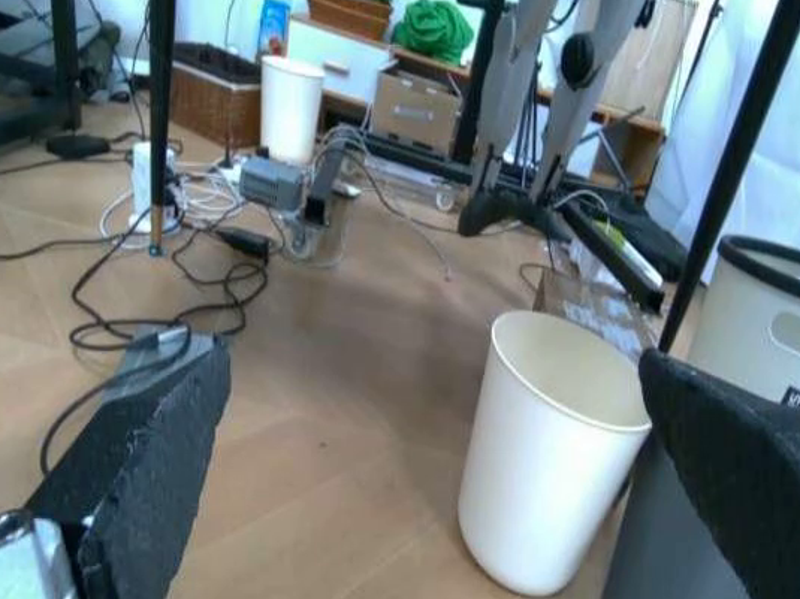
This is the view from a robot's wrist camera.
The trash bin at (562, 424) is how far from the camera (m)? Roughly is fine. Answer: About 0.6 meters
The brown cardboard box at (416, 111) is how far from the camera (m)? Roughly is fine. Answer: About 2.1 meters
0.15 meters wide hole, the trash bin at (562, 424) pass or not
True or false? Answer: False
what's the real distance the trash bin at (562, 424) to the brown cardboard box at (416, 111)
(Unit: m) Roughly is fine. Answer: About 1.7 meters
